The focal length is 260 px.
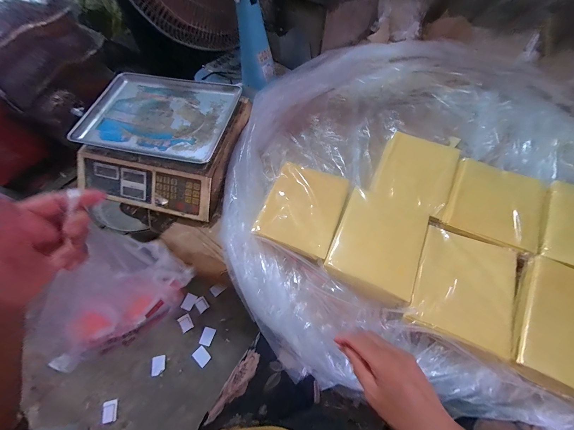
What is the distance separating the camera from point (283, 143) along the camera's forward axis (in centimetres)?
67.0

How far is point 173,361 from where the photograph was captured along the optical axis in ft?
2.75

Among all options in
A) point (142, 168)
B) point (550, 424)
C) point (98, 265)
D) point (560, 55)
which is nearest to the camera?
point (98, 265)

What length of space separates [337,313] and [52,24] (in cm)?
150.7

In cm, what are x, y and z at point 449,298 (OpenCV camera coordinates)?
(27.9, 14.3, 44.0)

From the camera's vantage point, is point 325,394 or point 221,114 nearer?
point 325,394

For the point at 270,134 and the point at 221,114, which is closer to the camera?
the point at 221,114

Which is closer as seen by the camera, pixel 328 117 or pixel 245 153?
pixel 245 153

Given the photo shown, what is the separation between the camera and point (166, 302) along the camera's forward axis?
456mm

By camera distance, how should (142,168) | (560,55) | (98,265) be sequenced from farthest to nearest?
(560,55)
(142,168)
(98,265)

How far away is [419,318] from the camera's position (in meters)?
0.43

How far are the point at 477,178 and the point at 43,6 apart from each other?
5.286 feet

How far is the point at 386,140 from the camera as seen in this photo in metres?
0.67

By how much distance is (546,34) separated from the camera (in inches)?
26.78

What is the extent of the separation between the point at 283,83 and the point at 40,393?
45.19 inches

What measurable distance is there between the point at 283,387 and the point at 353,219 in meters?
0.33

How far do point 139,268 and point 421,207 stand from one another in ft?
1.81

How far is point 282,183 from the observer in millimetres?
554

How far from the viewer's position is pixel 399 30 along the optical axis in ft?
2.61

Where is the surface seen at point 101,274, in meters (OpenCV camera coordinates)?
(-0.261, 0.084, 0.362)

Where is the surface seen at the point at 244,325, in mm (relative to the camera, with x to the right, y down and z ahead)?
(-147, 384, 894)

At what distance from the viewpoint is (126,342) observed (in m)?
0.42

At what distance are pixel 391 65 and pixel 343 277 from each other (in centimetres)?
70.2
